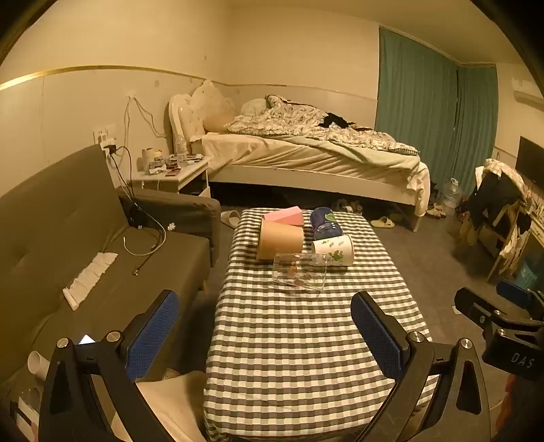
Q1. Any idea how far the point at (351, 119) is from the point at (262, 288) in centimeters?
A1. Roughly 293.3 centimetres.

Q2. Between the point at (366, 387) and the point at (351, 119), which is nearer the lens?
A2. The point at (366, 387).

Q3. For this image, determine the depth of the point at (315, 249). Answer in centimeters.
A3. Roughly 42.2 centimetres.

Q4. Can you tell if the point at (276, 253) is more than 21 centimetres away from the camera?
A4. Yes.

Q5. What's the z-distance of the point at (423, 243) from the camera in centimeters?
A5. Roughly 142.1 centimetres.

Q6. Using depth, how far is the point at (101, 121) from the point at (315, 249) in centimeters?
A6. Roughly 116.2 centimetres.

